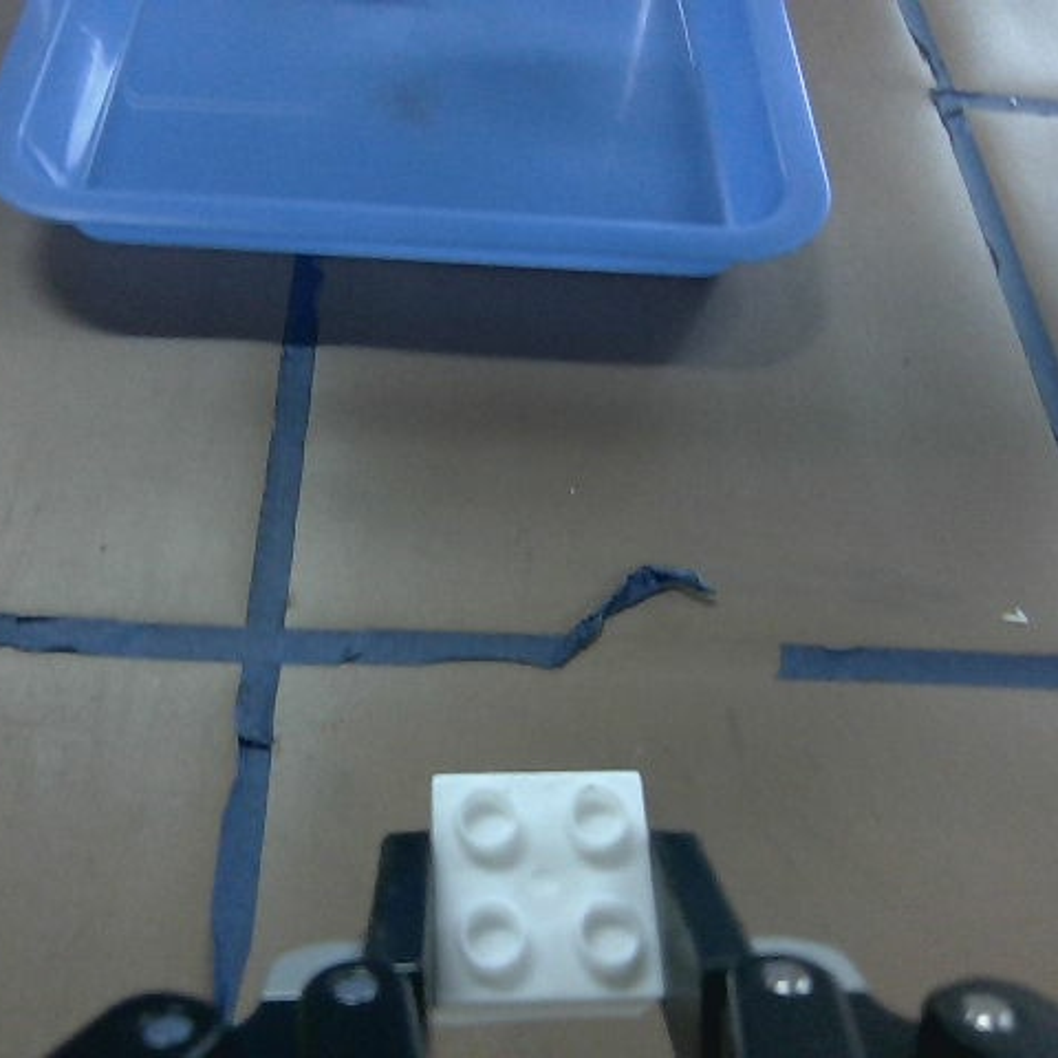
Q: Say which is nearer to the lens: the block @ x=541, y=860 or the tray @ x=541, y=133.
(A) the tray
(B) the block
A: (B) the block
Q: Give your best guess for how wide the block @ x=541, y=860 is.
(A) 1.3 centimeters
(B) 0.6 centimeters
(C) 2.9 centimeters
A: (C) 2.9 centimeters
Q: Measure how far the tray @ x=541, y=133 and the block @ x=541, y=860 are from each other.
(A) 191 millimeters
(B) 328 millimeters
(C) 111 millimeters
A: (B) 328 millimeters
